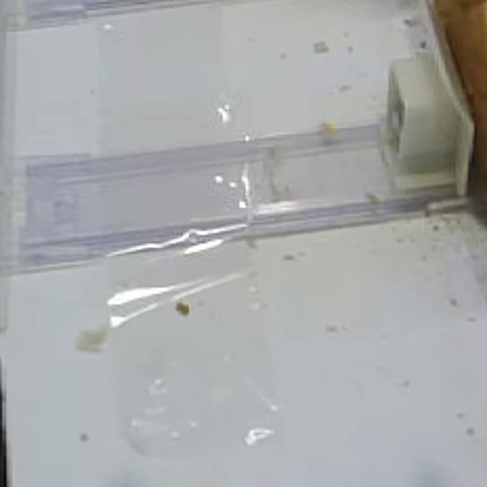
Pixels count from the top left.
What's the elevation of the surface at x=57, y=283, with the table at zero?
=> 0.0 cm
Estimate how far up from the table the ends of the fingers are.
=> 15.9 cm
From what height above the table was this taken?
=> 27.5 cm
